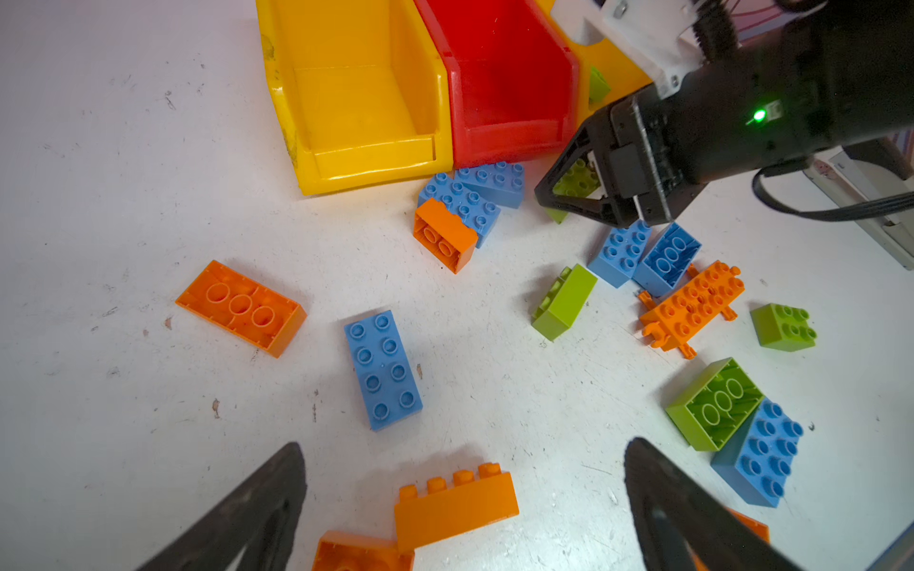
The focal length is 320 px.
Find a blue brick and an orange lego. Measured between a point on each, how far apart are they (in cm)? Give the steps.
Blue brick: pixel (392, 399), depth ≈ 19.3 cm
Orange lego: pixel (226, 298), depth ≈ 20.0 cm
Gap across the image ≈ 11.9 cm
Depth gap = 20.0 - 19.3 = 0.7 cm
Distance = √(gap across the image² + depth gap²) = √(11.9² + 0.7²) = 11.9 cm
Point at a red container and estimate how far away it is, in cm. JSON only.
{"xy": [509, 60], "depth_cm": 35.0}
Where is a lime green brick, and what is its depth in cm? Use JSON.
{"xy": [721, 397], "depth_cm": 23.2}
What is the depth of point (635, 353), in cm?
25.5
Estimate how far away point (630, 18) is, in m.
0.17
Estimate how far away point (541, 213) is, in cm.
30.0
